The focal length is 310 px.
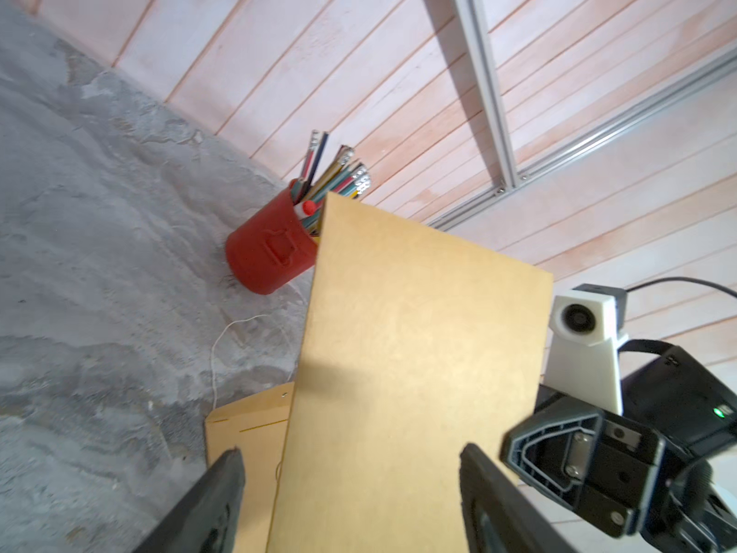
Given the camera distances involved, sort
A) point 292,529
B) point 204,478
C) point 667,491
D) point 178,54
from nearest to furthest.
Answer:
point 204,478, point 292,529, point 667,491, point 178,54

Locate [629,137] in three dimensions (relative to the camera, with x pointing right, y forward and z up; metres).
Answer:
(0.604, 0.763, 0.301)

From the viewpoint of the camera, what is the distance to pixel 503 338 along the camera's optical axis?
0.570 feet

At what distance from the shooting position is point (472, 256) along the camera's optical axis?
0.163 m

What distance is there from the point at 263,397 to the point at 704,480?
35.9cm

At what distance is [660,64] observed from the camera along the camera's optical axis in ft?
2.202

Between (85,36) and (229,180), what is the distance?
0.199m

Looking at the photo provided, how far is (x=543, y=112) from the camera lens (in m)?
0.690

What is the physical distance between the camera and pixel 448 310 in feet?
0.523

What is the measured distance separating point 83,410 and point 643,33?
94.1cm

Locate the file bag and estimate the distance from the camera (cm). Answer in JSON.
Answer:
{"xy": [246, 431], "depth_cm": 29.6}

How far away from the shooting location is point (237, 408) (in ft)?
0.968

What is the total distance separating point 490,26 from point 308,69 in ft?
0.954

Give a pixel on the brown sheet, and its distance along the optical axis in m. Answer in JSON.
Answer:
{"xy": [419, 358], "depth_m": 0.154}

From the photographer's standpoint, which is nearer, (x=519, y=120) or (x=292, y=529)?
(x=292, y=529)

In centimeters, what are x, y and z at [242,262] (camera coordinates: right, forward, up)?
(-15.3, 36.4, 1.5)

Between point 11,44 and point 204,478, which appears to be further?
point 11,44

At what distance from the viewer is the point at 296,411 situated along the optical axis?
0.429ft

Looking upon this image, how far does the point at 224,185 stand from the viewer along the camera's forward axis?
0.425 meters
